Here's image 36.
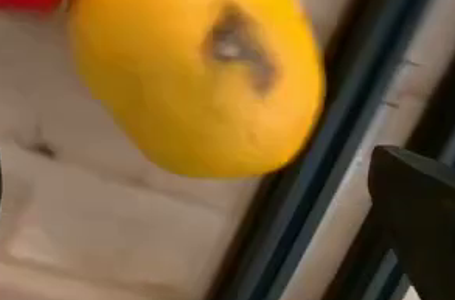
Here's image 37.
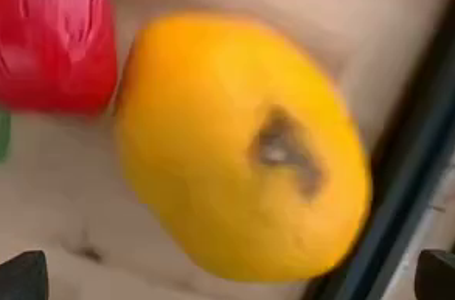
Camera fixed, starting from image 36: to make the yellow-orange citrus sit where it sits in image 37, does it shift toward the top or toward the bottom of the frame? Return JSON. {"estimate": "toward the bottom"}
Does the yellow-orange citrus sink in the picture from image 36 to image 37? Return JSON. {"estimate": "yes"}
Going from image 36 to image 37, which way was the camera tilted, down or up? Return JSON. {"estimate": "up"}
